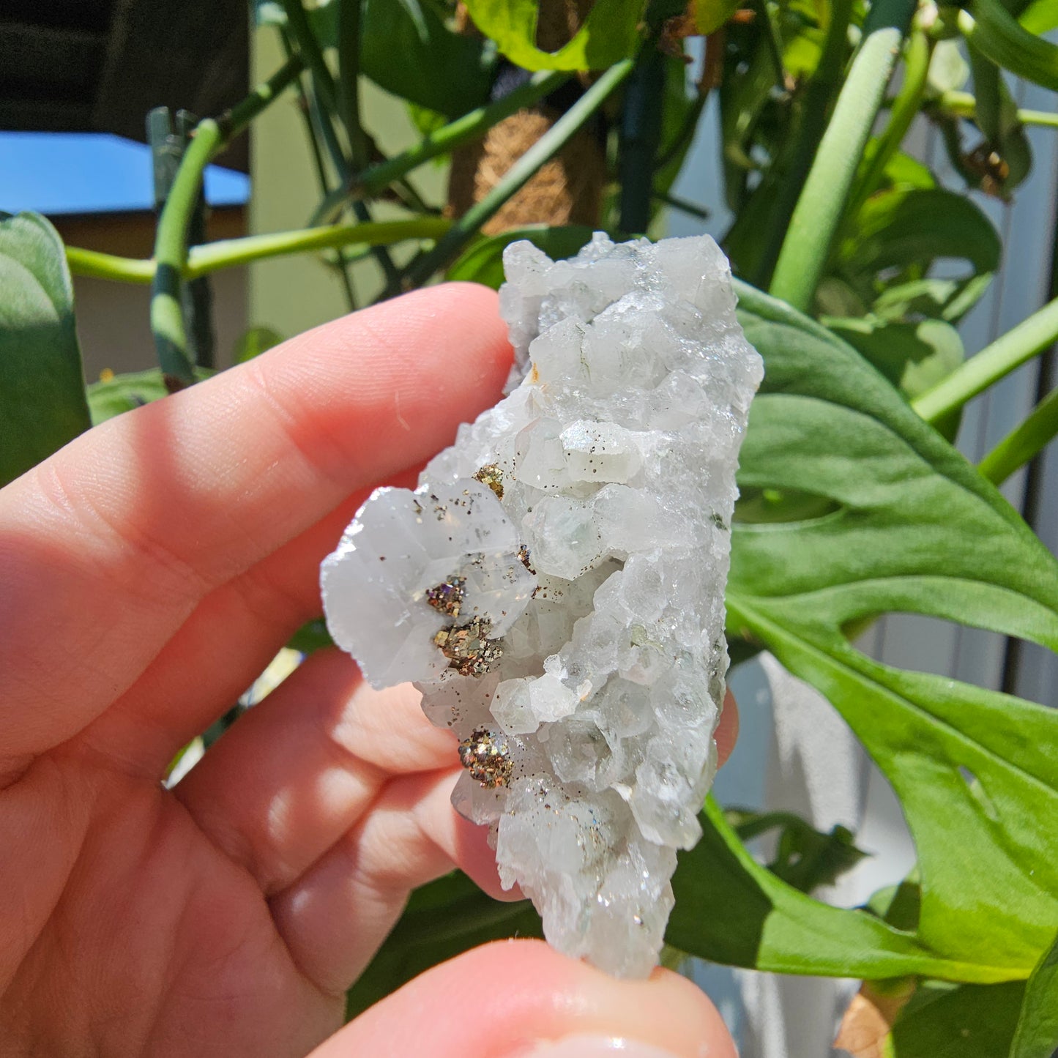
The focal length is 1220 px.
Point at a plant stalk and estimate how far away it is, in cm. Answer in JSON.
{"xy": [256, 249], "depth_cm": 35.3}
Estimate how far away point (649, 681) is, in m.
0.248
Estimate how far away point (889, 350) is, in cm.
35.8
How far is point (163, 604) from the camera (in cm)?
29.0
